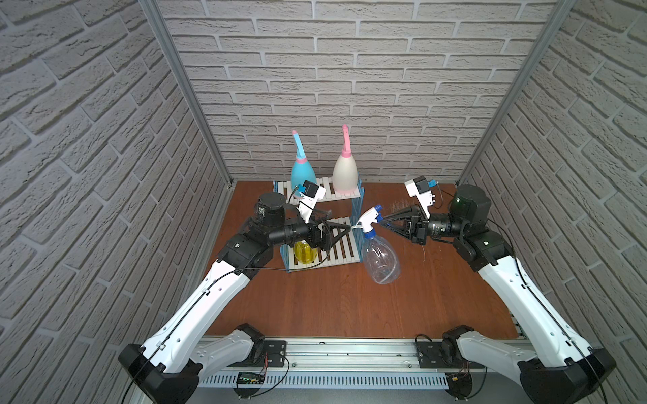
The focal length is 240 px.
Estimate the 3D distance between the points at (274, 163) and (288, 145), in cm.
12.8
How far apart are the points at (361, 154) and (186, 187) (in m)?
0.740
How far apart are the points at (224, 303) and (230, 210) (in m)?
0.739
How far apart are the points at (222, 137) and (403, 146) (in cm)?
81.0
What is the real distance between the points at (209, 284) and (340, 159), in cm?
47.8
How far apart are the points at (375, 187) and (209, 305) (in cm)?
94.6
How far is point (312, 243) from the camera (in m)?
0.554
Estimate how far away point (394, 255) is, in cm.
62.6
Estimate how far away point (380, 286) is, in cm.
89.8
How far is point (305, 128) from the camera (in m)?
1.040
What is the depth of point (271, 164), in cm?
119.6
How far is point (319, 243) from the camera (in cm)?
56.2
